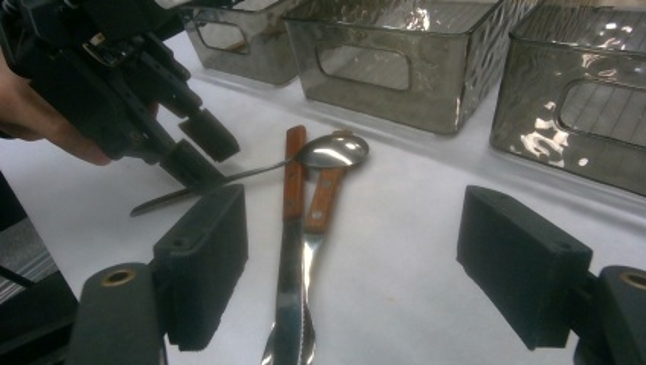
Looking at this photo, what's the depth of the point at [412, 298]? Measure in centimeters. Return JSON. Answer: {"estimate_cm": 16.6}
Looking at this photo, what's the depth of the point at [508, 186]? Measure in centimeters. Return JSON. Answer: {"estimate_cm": 20.3}
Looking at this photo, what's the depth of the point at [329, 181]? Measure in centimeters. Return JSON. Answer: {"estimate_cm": 21.7}
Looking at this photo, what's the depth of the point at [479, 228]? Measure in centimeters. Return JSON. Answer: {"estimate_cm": 8.9}
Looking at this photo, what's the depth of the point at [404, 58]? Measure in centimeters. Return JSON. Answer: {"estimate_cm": 22.4}
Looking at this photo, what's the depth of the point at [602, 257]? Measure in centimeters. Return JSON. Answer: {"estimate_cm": 16.2}
